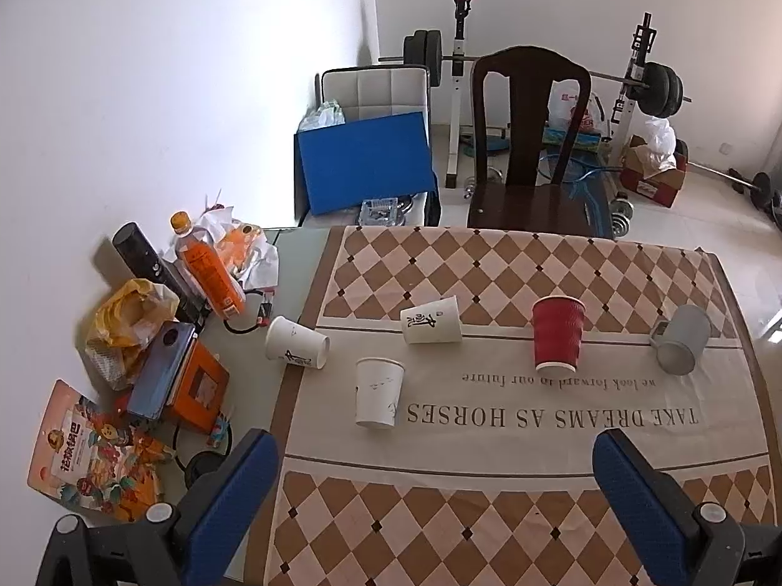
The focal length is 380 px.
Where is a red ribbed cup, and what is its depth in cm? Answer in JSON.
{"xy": [556, 317], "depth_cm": 55.6}
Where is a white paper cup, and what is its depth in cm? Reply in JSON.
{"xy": [297, 345], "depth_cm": 55.8}
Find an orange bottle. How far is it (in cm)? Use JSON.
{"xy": [224, 292], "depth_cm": 59.7}
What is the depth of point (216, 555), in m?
0.07
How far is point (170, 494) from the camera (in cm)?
46.3
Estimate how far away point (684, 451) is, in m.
0.49
